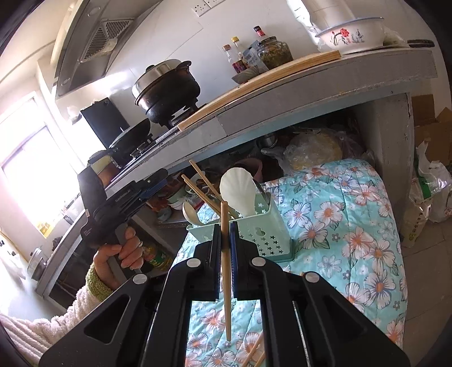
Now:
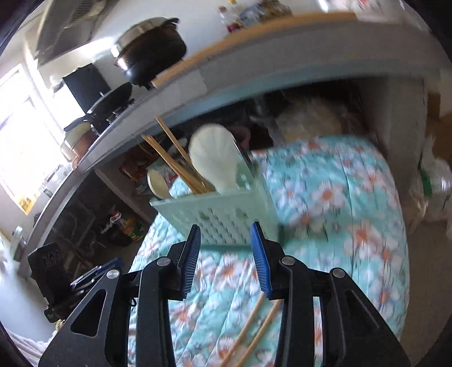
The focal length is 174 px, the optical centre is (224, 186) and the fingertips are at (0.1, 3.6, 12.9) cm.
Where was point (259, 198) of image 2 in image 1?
[273, 219]
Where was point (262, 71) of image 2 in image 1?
[268, 116]
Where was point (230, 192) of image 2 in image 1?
[250, 216]
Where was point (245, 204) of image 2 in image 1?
[263, 224]
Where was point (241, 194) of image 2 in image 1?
[259, 216]
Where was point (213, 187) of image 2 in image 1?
[237, 213]
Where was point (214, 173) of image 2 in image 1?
[238, 203]
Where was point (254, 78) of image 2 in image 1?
[262, 122]
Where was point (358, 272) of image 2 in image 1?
[355, 268]
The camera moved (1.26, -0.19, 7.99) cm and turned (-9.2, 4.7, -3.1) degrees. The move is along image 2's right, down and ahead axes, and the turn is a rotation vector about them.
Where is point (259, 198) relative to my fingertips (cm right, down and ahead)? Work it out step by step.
Same point in image 1: (273, 219)
Lens distortion: small
Corrected for the turn = (273, 219) rotated by (9.2, -4.7, 3.1) degrees = (256, 192)
Shift in y = 192 - 198 = -6 px, too small to triangulate
Estimated depth ~ 20.0 cm
Right of the camera = (x - centre x) * depth / focal length = (259 - 224) * 20.0 / 174 = 4.0 cm
Down from the camera = (y - centre y) * depth / focal length = (198 - 186) * 20.0 / 174 = 1.4 cm
Offset = (right, down, depth) - fingertips = (4.0, 1.4, 20.0) - (0.1, 3.6, 12.9) = (3.9, -2.2, 7.1) cm
If I closed now, would that point be between the fingertips? no
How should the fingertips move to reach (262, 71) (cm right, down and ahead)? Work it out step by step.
Same point in image 1: (268, 116)
Lens distortion: too large to triangulate
Estimated depth ~ 24.4 cm
Right of the camera ~ 6.4 cm
Down from the camera ~ -19.5 cm
Offset = (right, down, depth) - fingertips = (6.4, -19.5, 24.4) - (0.1, 3.6, 12.9) = (6.3, -23.1, 11.5) cm
If I closed now, would that point be between the fingertips? no
